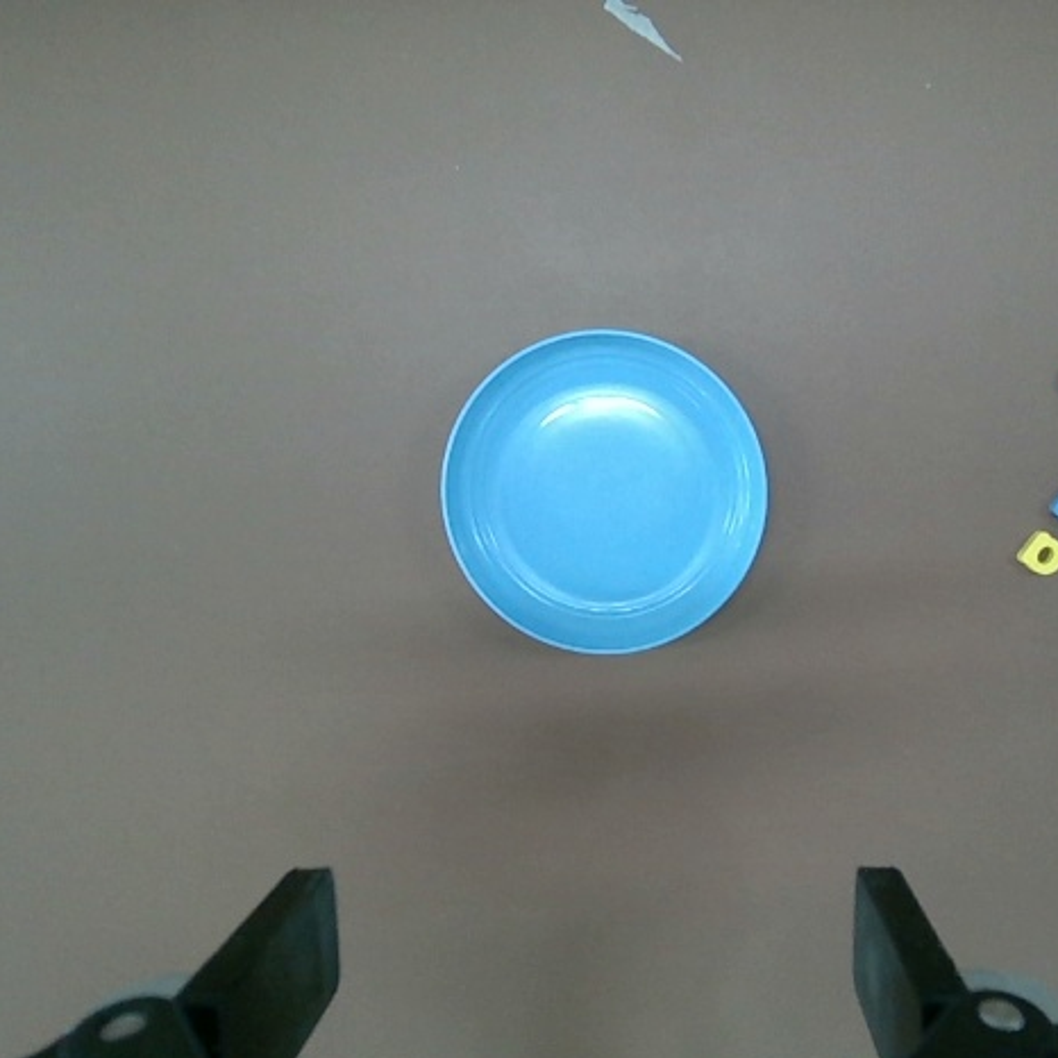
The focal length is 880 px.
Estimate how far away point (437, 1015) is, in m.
0.619
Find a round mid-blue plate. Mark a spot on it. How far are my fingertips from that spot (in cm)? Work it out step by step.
Where the fingertips would meet: at (598, 887), depth ~ 16.4 cm
Round mid-blue plate: at (605, 477), depth ~ 55.0 cm
Forward = object depth - fingertip depth = 55.0 - 16.4 = 38.6 cm
Right of the fingertips ~ -2.0 cm
Down from the fingertips ~ -11.0 cm
Distance = sqrt(forward**2 + right**2 + down**2) = sqrt(38.6**2 + (-2.0)**2 + (-11.0)**2) = 40.2 cm
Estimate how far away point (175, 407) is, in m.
0.548
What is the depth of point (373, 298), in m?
0.538
